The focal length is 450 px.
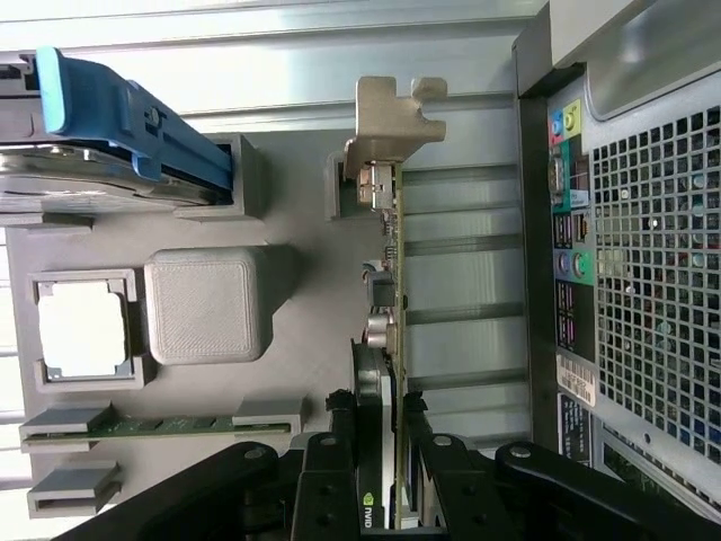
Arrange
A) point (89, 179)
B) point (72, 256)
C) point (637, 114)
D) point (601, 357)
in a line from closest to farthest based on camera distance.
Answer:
1. point (89, 179)
2. point (637, 114)
3. point (601, 357)
4. point (72, 256)

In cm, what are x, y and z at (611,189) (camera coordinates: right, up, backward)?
(10.5, 3.6, -18.4)

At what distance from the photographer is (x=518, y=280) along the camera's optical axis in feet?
0.840

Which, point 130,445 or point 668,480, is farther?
point 130,445

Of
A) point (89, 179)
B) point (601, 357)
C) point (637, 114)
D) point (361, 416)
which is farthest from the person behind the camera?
point (601, 357)

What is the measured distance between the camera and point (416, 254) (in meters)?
0.255

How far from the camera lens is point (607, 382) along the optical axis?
0.645 feet

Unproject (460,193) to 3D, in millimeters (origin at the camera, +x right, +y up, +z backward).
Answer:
(57, 47, -252)

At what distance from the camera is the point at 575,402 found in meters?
0.245

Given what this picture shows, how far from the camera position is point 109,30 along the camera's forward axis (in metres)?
0.242

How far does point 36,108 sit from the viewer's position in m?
0.093

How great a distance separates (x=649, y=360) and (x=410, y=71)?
0.184 m

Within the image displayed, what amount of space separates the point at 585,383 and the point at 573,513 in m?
0.143

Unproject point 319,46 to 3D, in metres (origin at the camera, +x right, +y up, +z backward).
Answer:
(-0.022, 0.127, -0.244)

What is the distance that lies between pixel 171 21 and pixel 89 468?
255 mm

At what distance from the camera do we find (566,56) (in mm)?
185

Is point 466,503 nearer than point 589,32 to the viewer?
Yes

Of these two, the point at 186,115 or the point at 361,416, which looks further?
the point at 186,115

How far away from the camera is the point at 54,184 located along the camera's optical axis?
0.119 meters

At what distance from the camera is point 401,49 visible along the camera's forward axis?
9.61 inches

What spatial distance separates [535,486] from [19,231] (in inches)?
10.83

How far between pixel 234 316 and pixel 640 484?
0.209m

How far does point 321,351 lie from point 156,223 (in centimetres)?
11.5
